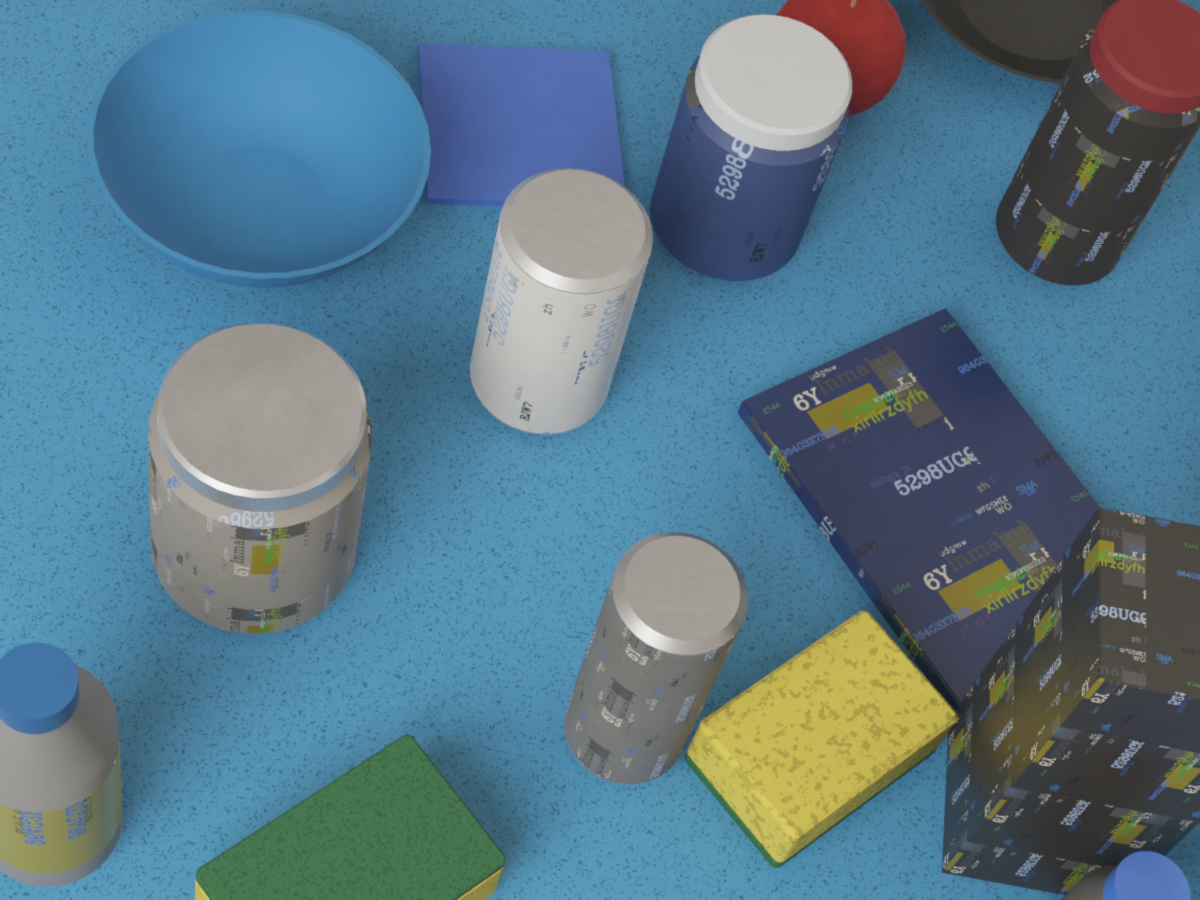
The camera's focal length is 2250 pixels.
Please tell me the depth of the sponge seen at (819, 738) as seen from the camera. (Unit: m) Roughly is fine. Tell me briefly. Somewhere near 0.94 meters.
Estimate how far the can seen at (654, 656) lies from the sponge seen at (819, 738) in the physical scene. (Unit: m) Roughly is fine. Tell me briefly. Around 0.12 meters.
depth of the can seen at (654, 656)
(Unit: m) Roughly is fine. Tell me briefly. Somewhere near 0.85 meters.
